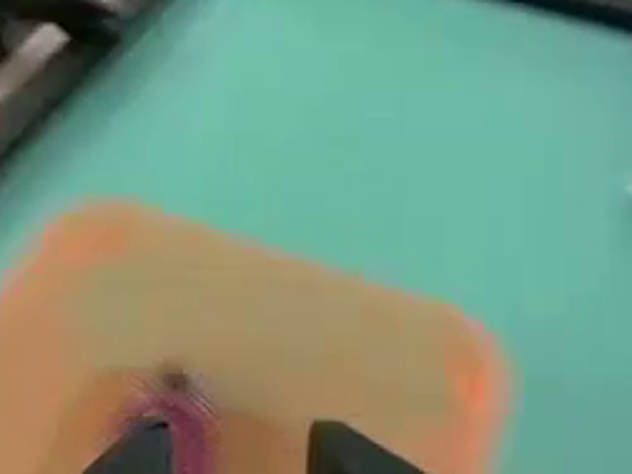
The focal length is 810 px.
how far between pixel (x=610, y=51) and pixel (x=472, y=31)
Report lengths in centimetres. Close to 7 cm.
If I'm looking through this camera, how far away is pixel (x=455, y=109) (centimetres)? Estimated at 39 cm.
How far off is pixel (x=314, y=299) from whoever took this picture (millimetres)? I'd say 223 mm.
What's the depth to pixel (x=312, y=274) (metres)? 0.22 m.
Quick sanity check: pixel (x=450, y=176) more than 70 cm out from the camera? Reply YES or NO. NO
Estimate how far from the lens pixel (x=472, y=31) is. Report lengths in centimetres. Depth: 43 cm.
